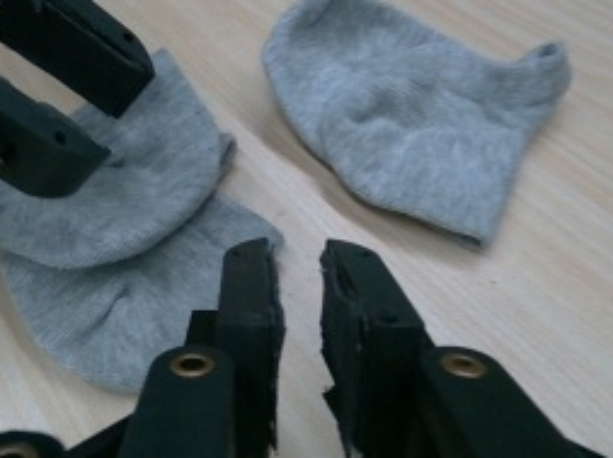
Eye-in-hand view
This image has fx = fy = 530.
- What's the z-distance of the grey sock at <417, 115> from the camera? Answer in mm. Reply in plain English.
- Looks like 172 mm.
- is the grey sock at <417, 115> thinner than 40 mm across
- No.
